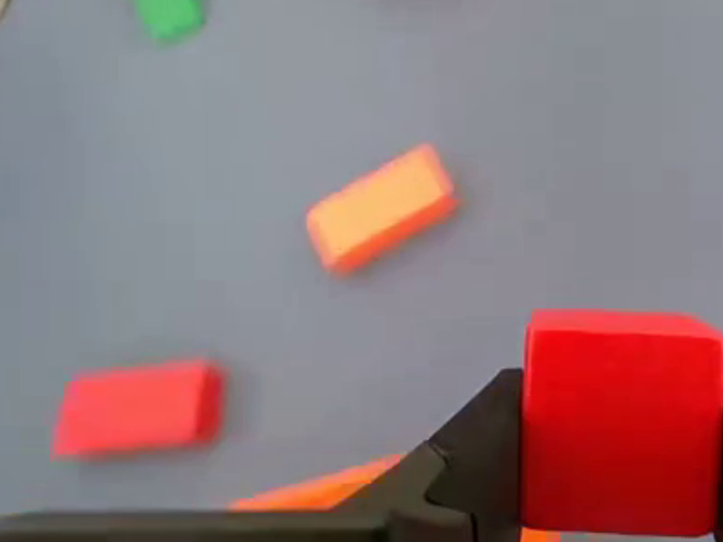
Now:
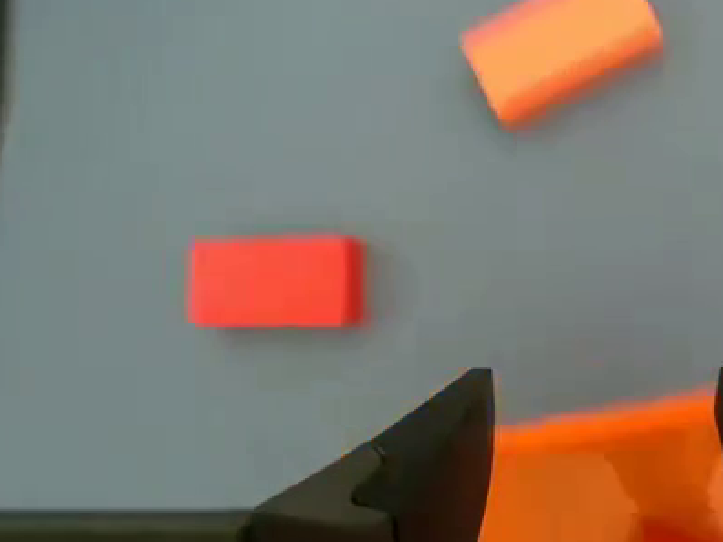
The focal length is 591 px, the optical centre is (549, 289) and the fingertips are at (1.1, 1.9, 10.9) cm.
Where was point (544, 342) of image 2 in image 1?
[366, 441]
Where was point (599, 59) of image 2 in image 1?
[413, 217]
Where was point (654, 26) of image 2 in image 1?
[452, 192]
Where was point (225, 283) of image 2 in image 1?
[92, 412]
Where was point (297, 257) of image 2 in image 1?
[159, 381]
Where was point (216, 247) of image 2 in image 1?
[87, 380]
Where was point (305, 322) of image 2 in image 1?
[159, 441]
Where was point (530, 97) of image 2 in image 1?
[360, 249]
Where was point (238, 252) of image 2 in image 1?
[106, 382]
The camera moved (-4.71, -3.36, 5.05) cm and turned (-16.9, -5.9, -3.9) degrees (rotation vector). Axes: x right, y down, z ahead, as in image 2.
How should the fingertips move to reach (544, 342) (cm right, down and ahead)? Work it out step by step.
In image 1: (366, 441)
Lens distortion: small
With the camera's turn undone = (366, 441) rotated by (16.9, 5.9, 3.9) degrees = (432, 252)
Disparity in x = 432 − 544 = -112 px
Pixels from centre = 432 − 549 = -117 px
Depth = (focal length × move right − pixels from centre × move ahead) / disparity = (591 × (-4.71) − (-117) × 5.05) / (-112) = (-2783.61 − (-590.85)) / (-112) = -2192.76 / (-112) = 19.6 cm
Right of the camera = (x − centre x) × depth / focal length = (544 − 549) × 19.6 / 591 = -0.2 cm
Down from the camera = (y − centre y) × depth / focal length = (342 − 289) × 19.6 / 591 = 1.8 cm
Offset = (right, down, depth) − fingertips = (-0.2, 1.8, 19.6) − (1.1, 1.9, 10.9) = (-1.3, -0.1, 8.7) cm
Between the fingers? no
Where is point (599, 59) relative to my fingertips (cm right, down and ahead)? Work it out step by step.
In image 1: (413, 217)
Lens distortion: small
With the camera's turn undone = (413, 217) rotated by (16.9, 5.9, 3.9) degrees = (479, 23)
Disparity in x = 479 − 599 = -120 px
Pixels from centre = 479 − 549 = -70 px
Depth = (focal length × move right − pixels from centre × move ahead) / disparity = (591 × (-4.71) − (-70) × 5.05) / (-120) = (-2783.61 − (-353.5)) / (-120) = -2430.11 / (-120) = 20.3 cm
Right of the camera = (x − centre x) × depth / focal length = (599 − 549) × 20.3 / 591 = 1.7 cm
Down from the camera = (y − centre y) × depth / focal length = (59 − 289) × 20.3 / 591 = -7.9 cm
Offset = (right, down, depth) − fingertips = (1.7, -7.9, 20.3) − (1.1, 1.9, 10.9) = (0.6, -9.8, 9.4) cm
Between the fingers? no
